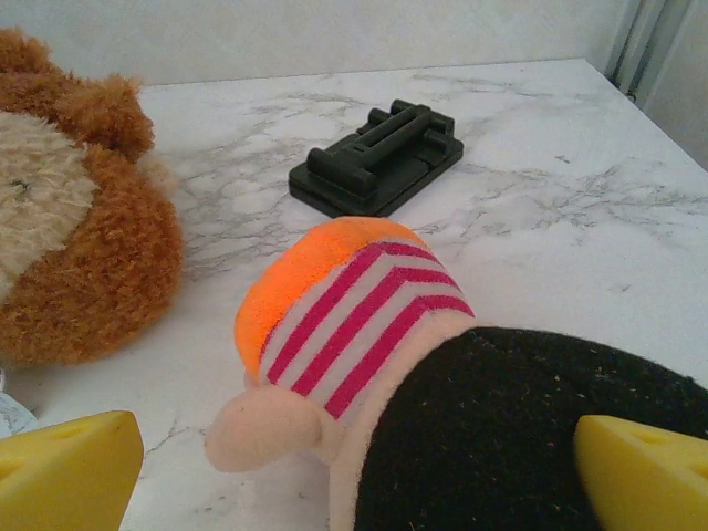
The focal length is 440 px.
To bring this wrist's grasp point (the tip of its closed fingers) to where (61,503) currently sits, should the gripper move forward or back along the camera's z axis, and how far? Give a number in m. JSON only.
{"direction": "back", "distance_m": 0.022}

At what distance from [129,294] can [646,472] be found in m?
0.18

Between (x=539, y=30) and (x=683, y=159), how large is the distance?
0.624 ft

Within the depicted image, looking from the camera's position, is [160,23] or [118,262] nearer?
[118,262]

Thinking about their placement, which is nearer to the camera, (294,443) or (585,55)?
(294,443)

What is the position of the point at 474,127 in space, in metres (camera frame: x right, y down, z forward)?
(0.095, -0.111, 0.342)

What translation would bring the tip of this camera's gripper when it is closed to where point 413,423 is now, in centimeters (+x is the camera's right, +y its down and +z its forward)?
(1.3, 0.0, 0.9)

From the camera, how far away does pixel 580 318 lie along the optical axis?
21.2cm

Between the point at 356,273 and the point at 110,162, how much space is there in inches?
4.82

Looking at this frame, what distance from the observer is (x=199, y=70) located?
0.41 m

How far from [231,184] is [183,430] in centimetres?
17.5

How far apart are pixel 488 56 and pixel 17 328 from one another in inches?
17.03

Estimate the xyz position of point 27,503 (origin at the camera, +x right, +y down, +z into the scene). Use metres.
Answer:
(-0.049, 0.035, 0.065)

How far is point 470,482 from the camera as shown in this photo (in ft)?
0.30

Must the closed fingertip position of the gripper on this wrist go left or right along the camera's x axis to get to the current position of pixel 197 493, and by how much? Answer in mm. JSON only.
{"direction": "left", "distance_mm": 60}

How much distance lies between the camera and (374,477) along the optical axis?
0.10 meters

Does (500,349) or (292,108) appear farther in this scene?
(292,108)

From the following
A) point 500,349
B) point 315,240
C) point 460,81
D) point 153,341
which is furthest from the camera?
point 460,81

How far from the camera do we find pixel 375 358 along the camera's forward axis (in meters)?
0.12

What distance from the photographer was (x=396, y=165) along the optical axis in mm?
278

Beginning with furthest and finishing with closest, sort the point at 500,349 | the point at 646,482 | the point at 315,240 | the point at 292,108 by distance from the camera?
the point at 292,108 → the point at 315,240 → the point at 500,349 → the point at 646,482

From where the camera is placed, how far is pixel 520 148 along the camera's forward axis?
1.044 feet

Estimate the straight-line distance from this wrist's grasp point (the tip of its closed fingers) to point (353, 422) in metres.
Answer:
0.03

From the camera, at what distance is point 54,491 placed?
7.0 cm

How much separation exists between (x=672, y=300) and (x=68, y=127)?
298mm

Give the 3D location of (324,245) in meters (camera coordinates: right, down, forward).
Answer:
(-0.010, -0.008, 0.146)

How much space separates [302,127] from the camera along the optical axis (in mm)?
351
